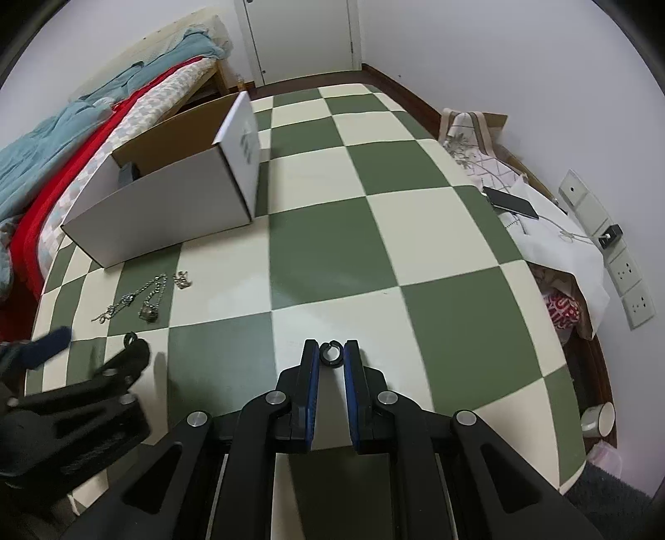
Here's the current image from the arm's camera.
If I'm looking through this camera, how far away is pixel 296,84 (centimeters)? ~150.7 cm
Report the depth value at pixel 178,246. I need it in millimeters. ~175 mm
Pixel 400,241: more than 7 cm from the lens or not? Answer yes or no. yes
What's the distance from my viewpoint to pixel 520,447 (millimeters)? ~86 mm
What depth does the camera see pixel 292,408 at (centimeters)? ~7.2 cm
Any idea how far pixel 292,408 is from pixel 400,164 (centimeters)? ~20.1 cm
